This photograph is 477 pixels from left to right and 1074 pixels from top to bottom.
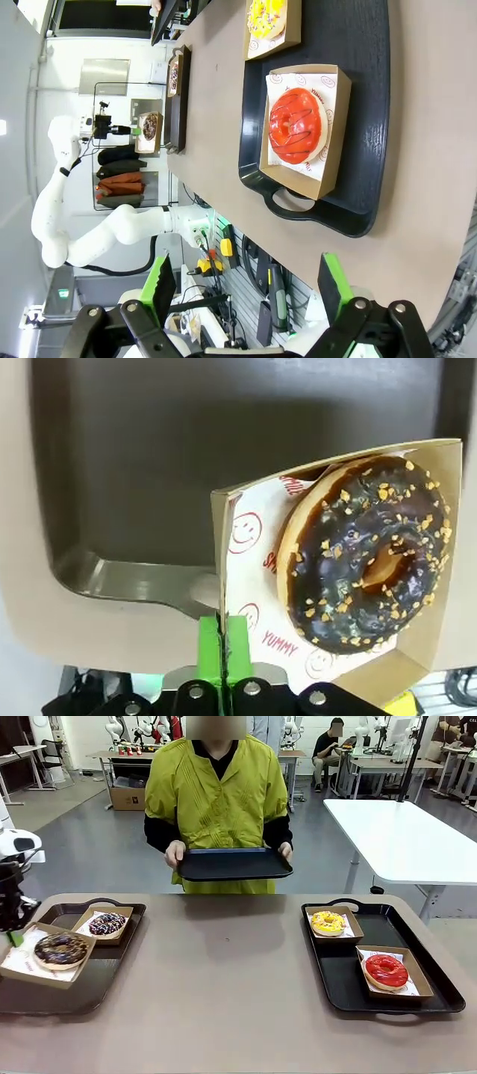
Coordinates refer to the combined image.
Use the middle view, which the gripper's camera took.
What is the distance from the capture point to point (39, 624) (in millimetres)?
338

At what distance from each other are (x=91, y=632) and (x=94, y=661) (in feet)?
0.116

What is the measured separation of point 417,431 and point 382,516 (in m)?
0.154

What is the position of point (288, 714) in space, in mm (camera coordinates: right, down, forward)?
(12, 43, 95)

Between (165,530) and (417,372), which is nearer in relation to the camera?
(417,372)

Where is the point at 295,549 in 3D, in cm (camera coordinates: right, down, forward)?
(2.1, 0.5, 14.8)

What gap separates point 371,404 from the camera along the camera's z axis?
0.258 metres

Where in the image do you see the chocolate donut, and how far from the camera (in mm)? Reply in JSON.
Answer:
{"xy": [364, 552], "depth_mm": 149}

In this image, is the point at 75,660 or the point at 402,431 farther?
the point at 75,660

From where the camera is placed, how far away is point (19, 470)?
0.899ft

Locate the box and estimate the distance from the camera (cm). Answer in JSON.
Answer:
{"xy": [252, 566], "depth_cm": 16.4}

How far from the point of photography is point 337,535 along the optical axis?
14.5 centimetres

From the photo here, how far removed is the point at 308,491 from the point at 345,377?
132 mm

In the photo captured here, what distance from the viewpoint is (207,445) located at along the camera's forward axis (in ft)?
0.883

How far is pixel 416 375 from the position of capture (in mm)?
249

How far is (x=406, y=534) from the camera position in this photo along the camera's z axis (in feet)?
0.507

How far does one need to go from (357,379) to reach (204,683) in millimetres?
221

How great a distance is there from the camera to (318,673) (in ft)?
0.675

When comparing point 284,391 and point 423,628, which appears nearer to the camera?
point 423,628
